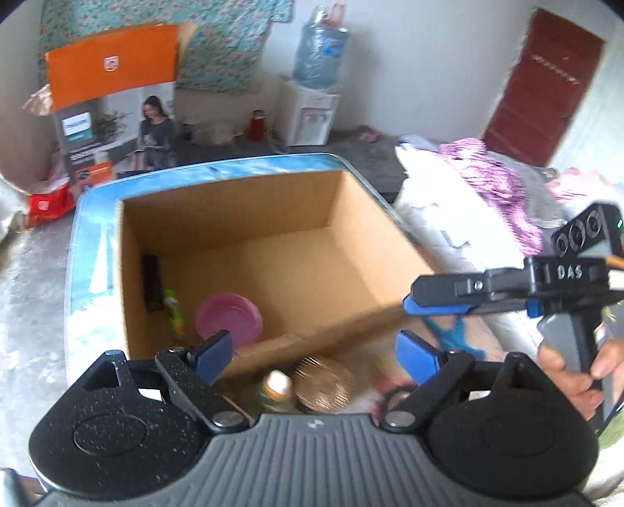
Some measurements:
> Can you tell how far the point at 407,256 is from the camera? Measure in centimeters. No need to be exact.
34 cm
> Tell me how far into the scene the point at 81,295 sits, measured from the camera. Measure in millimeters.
304 mm
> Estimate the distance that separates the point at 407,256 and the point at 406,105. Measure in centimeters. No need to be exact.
217 cm
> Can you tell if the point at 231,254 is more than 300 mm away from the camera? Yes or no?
yes
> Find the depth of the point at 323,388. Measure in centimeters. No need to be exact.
27 cm
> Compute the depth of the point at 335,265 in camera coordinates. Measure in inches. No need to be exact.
17 in
